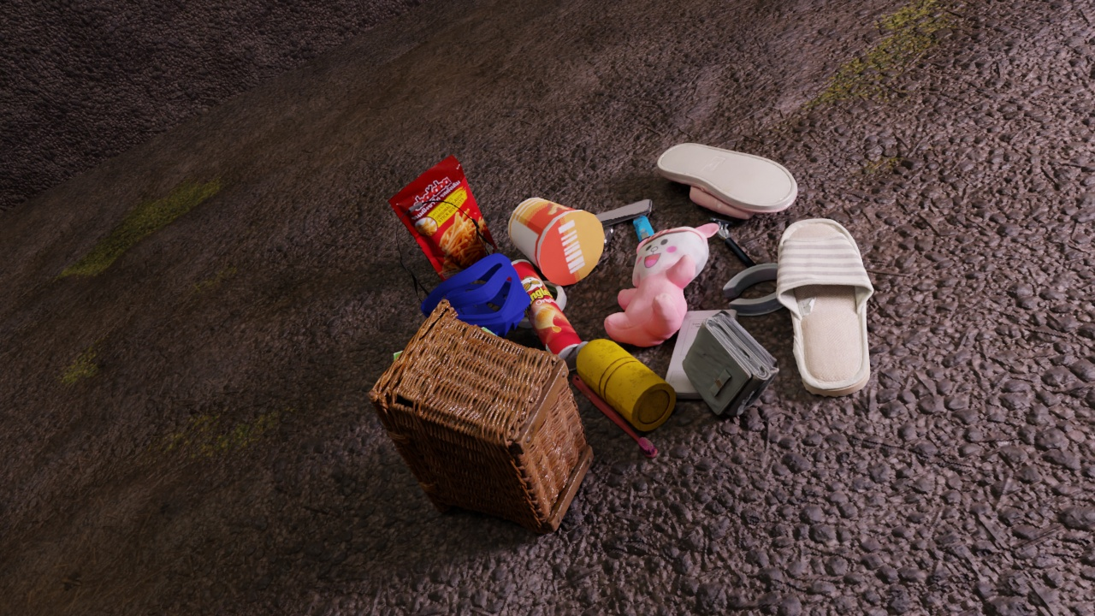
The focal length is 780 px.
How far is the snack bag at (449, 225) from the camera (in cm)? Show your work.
Edge pixels: (420, 175), (477, 261)
True span ≈ 17.9 cm
Apparent span = √((477 - 420)² + (261 - 175)²) = 103 px
Depth = focal length · true span / apparent span = 780 · 17.9 / 103 = 135.6 cm
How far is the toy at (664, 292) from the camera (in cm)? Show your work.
Edge pixels: (685, 226), (632, 345)
True span ≈ 18.7 cm
Apparent span = √((685 - 632)² + (345 - 226)²) = 130 px
Depth = focal length · true span / apparent span = 780 · 18.7 / 130 = 112.2 cm
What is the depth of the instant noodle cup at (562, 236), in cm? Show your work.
Edge pixels: (509, 236), (605, 236)
True span ≈ 15.6 cm
Apparent span = 605 - 509 = 96 px
Depth = focal length · true span / apparent span = 780 · 15.6 / 96 = 126.8 cm
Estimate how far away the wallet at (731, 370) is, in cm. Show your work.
Edge pixels: (698, 330), (762, 393)
True span ≈ 10.6 cm
Apparent span = √((762 - 698)² + (393 - 330)²) = 90 px
Depth = focal length · true span / apparent span = 780 · 10.6 / 90 = 91.9 cm
